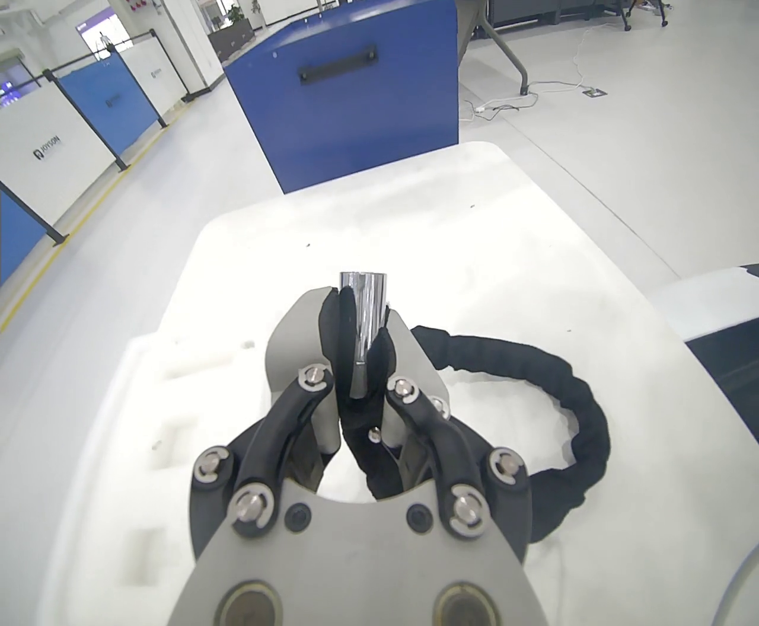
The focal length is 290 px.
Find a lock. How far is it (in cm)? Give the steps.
Pixel: (362, 307)
Endpoints: (363, 272), (363, 397)
Size in pixels = 397 − 272 = 125 px
True size ≈ 4.9 cm
Distance from the camera = focal length × true size ÷ size in pixels = 290 × 4.9 ÷ 125 = 11.4 cm
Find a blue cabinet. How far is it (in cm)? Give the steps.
Pixel: (355, 89)
Endpoints: (247, 118), (456, 57)
Size in pixels = √((456 − 247)² + (118 − 57)²) = 218 px
True size ≈ 39.8 cm
Distance from the camera = focal length × true size ÷ size in pixels = 290 × 39.8 ÷ 218 = 52.9 cm
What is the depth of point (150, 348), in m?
0.34
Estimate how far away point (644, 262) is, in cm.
99.3
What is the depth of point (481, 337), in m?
0.26
